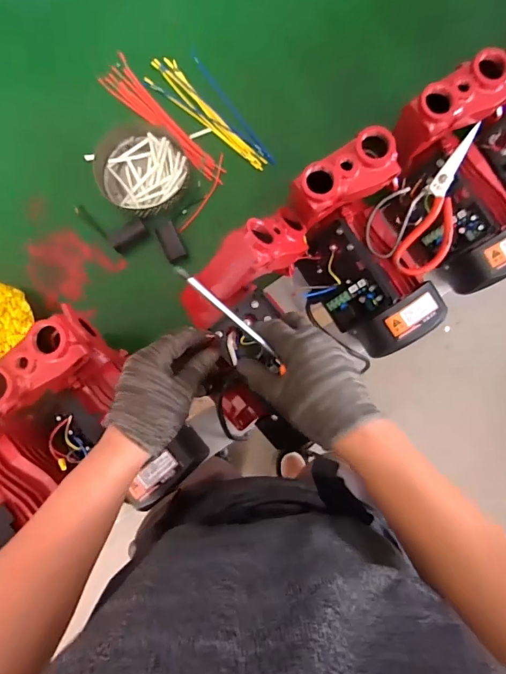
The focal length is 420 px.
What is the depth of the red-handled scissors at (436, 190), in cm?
52.6
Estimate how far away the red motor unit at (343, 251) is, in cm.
54.0
